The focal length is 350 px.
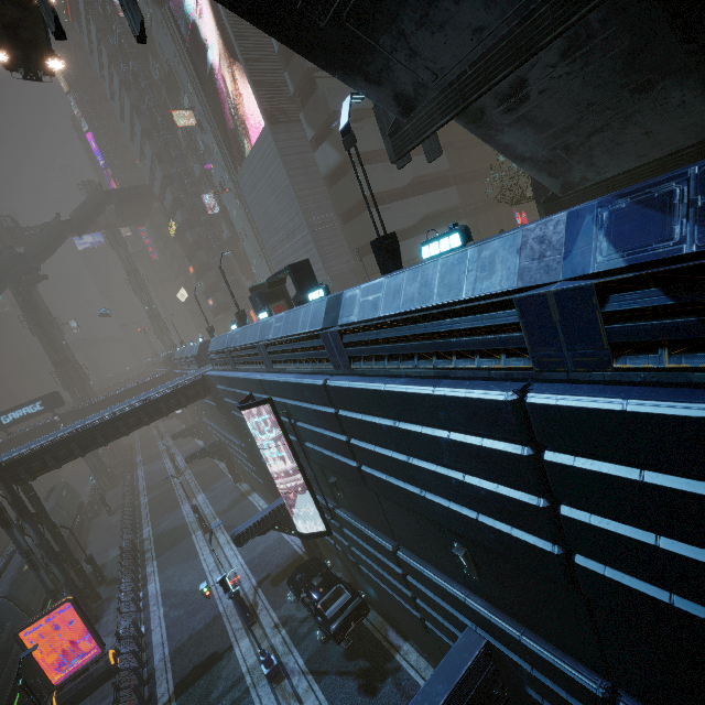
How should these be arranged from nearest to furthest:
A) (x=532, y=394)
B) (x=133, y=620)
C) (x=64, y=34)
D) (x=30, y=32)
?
(x=532, y=394), (x=64, y=34), (x=30, y=32), (x=133, y=620)

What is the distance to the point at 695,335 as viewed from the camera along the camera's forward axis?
11.8ft

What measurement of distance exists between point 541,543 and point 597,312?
4.13m

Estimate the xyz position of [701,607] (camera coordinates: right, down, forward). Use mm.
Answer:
(4273, 3125, 4320)

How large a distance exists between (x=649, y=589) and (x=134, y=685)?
2111 centimetres

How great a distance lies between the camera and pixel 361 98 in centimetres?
1004

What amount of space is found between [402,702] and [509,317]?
14.8m

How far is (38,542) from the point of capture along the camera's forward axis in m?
21.3

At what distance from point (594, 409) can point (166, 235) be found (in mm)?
80272

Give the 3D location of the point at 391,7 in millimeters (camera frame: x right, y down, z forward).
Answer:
(675, -5958, 6082)

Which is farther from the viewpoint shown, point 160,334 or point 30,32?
point 160,334

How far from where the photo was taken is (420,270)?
687cm

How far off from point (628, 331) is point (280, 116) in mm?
30014

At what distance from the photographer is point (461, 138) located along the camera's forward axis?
3441 cm

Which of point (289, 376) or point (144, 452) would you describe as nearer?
point (289, 376)

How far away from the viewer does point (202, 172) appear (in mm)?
43781

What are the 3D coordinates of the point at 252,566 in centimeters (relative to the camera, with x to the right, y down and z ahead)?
(-631, 1355, 2230)

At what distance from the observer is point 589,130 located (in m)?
9.42

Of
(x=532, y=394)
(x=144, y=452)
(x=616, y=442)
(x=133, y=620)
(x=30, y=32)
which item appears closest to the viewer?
(x=616, y=442)

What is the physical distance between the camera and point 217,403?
2717 cm

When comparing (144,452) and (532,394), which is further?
(144,452)

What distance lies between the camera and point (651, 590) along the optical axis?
4.71 m

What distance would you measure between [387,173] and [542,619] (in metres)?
27.7
